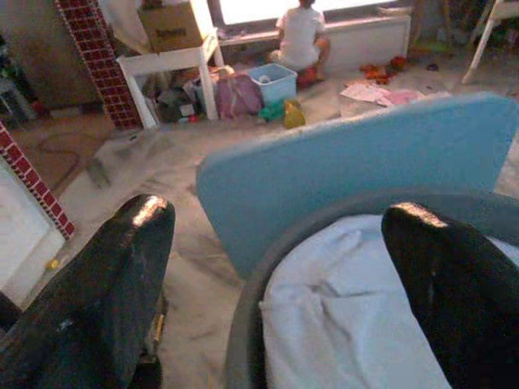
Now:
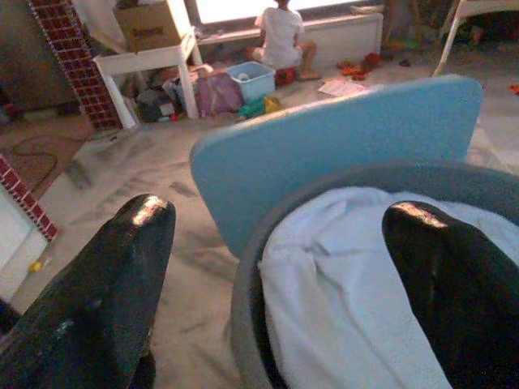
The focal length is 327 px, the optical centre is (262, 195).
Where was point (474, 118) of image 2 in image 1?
[509, 139]
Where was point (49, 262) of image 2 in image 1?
[66, 260]
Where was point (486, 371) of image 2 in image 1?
on the gripper
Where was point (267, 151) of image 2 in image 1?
[277, 170]
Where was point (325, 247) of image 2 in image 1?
[334, 287]
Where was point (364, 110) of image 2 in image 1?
[384, 129]
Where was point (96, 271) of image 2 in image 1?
on the gripper
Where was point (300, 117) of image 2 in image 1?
[314, 136]
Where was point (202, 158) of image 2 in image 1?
[208, 177]
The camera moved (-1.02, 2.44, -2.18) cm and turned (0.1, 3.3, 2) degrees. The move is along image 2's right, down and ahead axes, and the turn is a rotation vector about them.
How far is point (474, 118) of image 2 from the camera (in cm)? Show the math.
In image 1: (509, 139)
Lens distortion: small
Corrected for the turn = (509, 139) rotated by (-0.1, -3.3, -2) degrees = (479, 134)
Shift in y = 134 - 118 = 16 px
Pixels from centre = 134 - 195 = -61 px
Depth = (focal length * move down - pixels from centre * move ahead) / shift = (327 * 2.44 - (-61) * (-2.18)) / 16 = (797.88 - 132.98) / 16 = 664.9 / 16 = 41.6 cm
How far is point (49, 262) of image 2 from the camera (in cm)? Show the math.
In image 1: (66, 260)
Lens distortion: small
Corrected for the turn = (66, 260) rotated by (-0.1, -3.3, -2) degrees = (42, 270)
Shift in y = 270 - 262 = 8 px, too small to triangulate
Depth ≈ 116.0 cm
